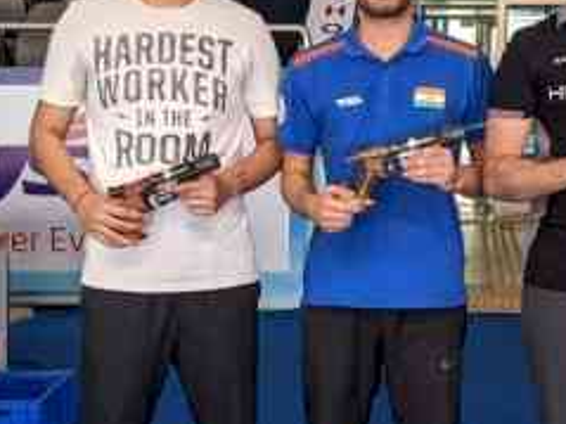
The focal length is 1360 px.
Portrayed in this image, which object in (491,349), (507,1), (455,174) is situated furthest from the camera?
(507,1)

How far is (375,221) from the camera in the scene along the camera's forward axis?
286cm

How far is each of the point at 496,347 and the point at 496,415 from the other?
1.19 meters

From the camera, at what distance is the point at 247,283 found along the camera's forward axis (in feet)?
9.60

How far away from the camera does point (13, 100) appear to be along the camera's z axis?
278 inches

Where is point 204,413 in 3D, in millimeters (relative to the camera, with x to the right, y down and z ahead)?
(-166, 433, 2945)

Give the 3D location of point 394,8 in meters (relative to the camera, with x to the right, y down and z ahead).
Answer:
(0.23, -0.41, 2.75)

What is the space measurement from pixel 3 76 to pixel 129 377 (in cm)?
446

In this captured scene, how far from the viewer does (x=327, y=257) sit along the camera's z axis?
287 cm

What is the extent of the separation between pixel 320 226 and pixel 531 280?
0.46 metres

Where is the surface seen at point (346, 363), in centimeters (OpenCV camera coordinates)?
(14, 32, 288)

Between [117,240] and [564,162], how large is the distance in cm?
89

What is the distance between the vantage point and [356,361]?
2.88m

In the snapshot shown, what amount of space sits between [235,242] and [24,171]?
4.35m

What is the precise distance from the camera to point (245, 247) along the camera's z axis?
2.93m

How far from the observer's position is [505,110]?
2680 millimetres

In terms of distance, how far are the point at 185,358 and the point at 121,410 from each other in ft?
0.56

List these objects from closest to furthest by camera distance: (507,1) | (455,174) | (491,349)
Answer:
(455,174) → (491,349) → (507,1)

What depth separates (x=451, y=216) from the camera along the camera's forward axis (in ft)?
9.53

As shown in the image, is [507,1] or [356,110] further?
[507,1]

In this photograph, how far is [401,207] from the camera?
9.37 feet

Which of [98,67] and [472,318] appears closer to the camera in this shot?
[98,67]

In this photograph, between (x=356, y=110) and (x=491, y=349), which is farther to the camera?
(x=491, y=349)
